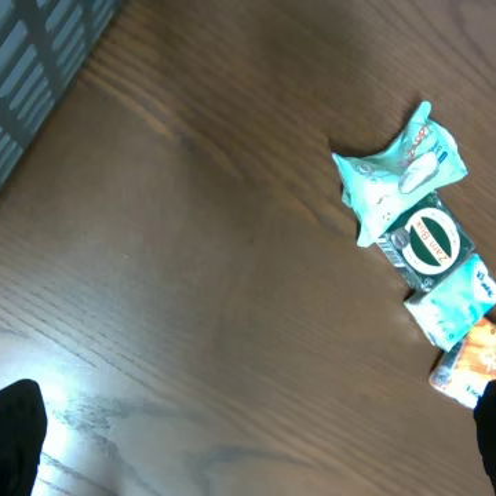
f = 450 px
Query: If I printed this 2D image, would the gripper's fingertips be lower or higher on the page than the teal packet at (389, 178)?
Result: In the 2D image, the gripper's fingertips appear lower than the teal packet at (389, 178).
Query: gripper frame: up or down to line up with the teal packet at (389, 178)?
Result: Move down.
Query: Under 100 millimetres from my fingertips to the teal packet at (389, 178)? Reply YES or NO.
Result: NO.
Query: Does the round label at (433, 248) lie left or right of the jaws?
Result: Looks like right.
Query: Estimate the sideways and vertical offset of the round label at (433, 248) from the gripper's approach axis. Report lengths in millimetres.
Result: It's 148 millimetres to the right and 93 millimetres down.
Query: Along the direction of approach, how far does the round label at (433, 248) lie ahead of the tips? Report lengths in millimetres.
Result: 268 millimetres.
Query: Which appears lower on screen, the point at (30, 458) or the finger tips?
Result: The point at (30, 458) is lower in the 2D image.
